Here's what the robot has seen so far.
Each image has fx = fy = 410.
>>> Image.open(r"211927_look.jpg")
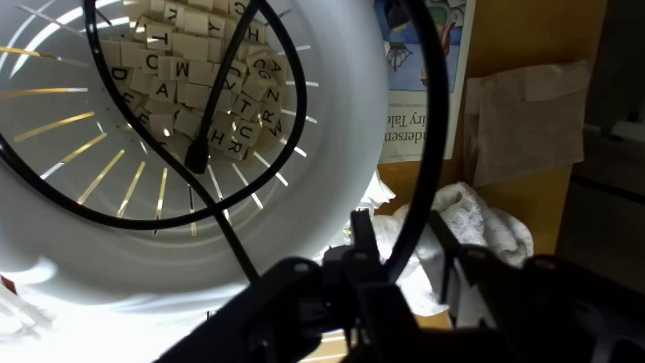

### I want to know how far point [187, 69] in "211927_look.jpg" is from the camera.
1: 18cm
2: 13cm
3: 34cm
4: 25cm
3

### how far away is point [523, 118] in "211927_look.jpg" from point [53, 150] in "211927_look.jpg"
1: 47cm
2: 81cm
1

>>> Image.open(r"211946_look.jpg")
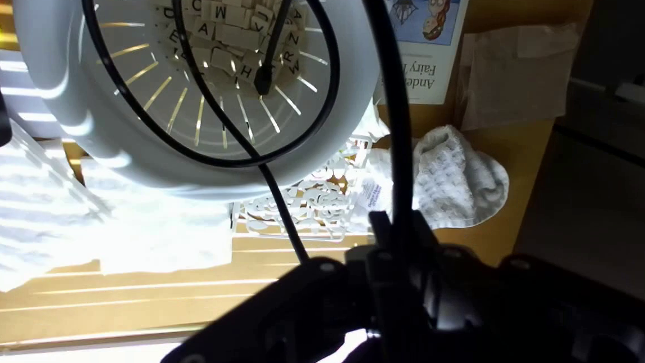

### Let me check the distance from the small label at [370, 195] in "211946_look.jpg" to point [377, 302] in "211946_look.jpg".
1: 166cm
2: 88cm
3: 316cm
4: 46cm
4

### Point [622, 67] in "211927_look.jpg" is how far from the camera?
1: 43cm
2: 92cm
2

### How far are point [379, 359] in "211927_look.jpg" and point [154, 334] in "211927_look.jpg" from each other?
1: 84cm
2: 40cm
2

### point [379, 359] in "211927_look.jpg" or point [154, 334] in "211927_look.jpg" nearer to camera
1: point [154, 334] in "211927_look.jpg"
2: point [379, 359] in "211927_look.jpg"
2

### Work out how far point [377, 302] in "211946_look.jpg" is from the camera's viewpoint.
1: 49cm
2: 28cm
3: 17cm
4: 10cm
4

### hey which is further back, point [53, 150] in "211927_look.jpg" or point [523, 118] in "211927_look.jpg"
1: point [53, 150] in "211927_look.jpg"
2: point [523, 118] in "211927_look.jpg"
2

